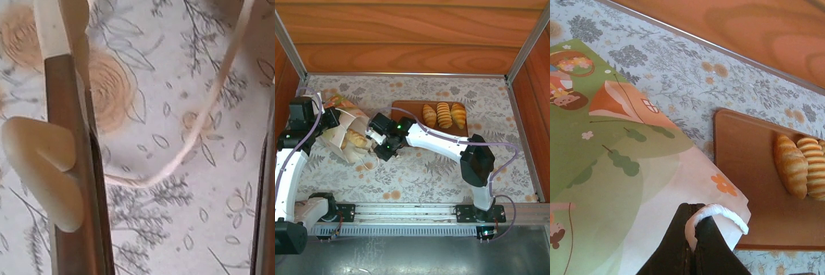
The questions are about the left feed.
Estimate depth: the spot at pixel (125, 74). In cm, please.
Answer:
about 19.9 cm
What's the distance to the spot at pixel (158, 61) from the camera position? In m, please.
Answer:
about 0.196 m
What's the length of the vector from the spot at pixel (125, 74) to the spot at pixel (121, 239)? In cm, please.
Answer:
about 7.9 cm
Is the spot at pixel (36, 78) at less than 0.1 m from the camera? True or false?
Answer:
false
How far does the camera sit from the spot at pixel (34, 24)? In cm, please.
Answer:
about 20.7 cm
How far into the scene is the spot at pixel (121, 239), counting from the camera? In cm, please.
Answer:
about 20.4 cm
